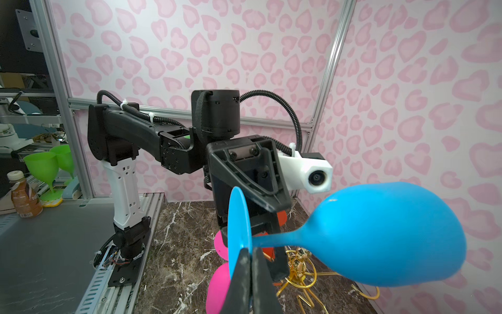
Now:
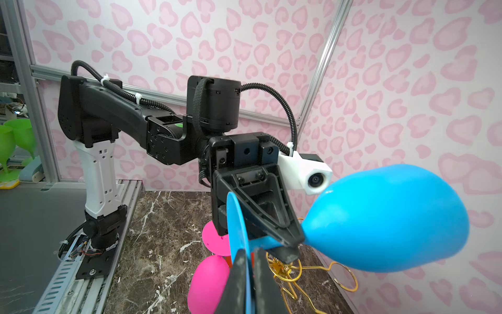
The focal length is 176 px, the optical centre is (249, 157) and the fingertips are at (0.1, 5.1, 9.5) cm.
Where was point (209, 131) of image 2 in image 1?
[213, 139]
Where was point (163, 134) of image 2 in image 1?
[173, 146]
